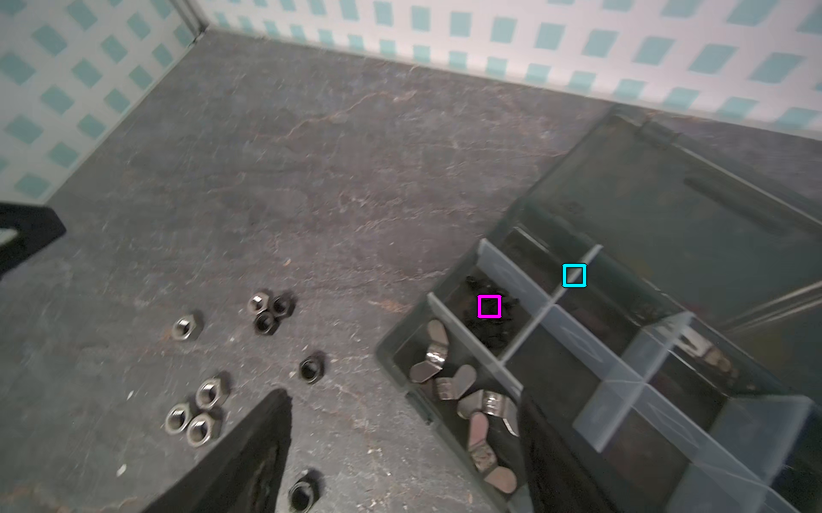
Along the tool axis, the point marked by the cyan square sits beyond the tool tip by 13.5 centimeters.
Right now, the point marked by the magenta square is 19.9 centimeters from the gripper tips.
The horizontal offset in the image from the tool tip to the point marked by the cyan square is 13.4 centimeters right.
